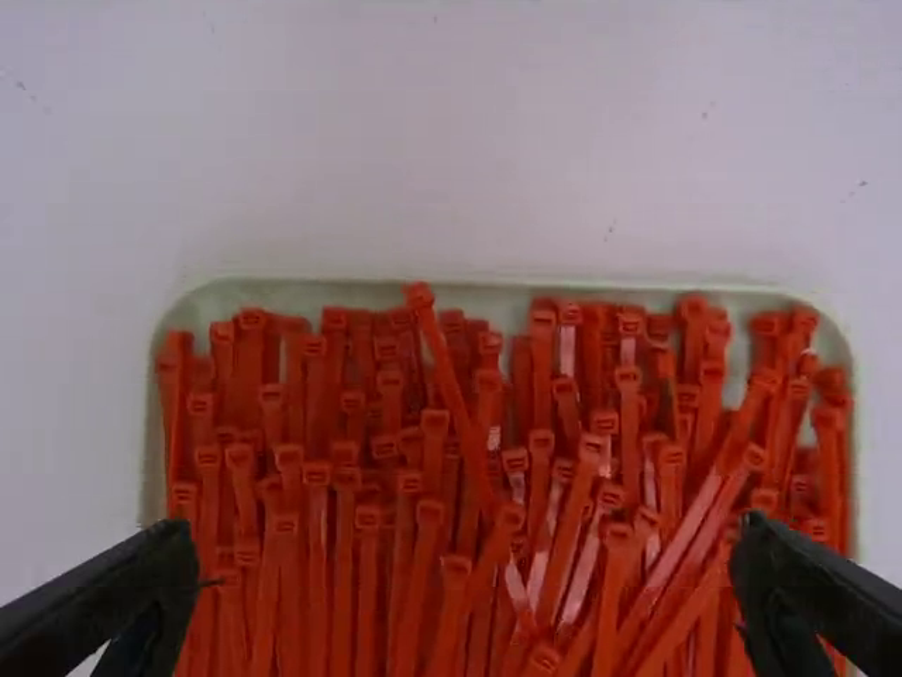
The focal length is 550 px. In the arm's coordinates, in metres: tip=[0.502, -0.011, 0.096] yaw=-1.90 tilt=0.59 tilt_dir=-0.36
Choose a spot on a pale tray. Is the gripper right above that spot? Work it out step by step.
Pale tray: at (465, 288)
Spot straight below the gripper: (459, 479)
Offset right in the image: about 0.003 m
Offset up in the image: about 0.070 m
Image right, in the arm's axes = (cos(yaw), sin(yaw)) = (cos(-1.90), sin(-1.90)) = (-0.323, -0.946)
Image up, in the arm's axes = (-sin(yaw), cos(yaw)) = (0.946, -0.323)
Move = offset right * image right + offset up * image up = 0.003 * (-0.323, -0.946) + 0.070 * (0.946, -0.323) = (0.065, -0.025) m
Goal = tip + move = (0.502, -0.011) + (0.065, -0.025) = (0.567, -0.036) m
Distance to move = sqrt(0.065^2 + (-0.025)^2) = 0.070 m
Lined up (within 0.02 m)? 0.070 >= 0.02, so no
